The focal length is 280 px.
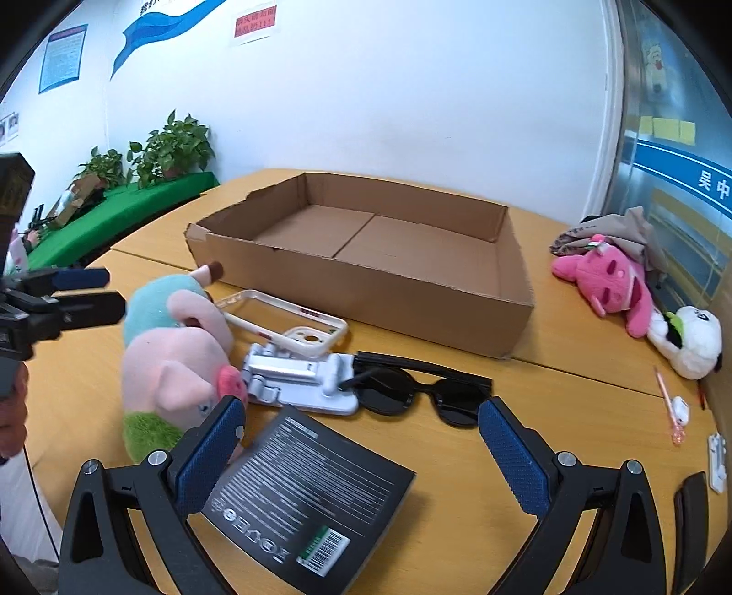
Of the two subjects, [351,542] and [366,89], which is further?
[366,89]

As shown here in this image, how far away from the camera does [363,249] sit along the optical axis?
0.440 m

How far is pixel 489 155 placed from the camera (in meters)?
0.763

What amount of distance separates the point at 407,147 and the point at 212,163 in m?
0.946

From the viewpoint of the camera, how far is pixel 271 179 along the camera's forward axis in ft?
2.826

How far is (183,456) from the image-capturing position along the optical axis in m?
0.064

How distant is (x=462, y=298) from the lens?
0.239 metres

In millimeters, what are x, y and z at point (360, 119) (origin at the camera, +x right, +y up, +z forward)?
(-4, 701, 823)

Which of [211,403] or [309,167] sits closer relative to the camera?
[211,403]

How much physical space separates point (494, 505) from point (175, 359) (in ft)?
0.820

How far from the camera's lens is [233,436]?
0.305 ft

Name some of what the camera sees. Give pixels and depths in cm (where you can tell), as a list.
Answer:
- pink plush (609,279)
- black packaged box (311,494): 13.4 cm
- empty cardboard box (366,261)
- pig (174,362): 14.4 cm
- white phone case (284,321): 31.0 cm
- pink pen (668,398)

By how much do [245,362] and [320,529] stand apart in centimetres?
15.8

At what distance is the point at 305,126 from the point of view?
891mm

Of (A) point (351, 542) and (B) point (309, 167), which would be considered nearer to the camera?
(A) point (351, 542)

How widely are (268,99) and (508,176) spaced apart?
97.4cm

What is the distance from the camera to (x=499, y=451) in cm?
8.5

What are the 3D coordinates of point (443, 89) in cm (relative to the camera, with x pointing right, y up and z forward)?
(26.6, 74.2, 67.1)
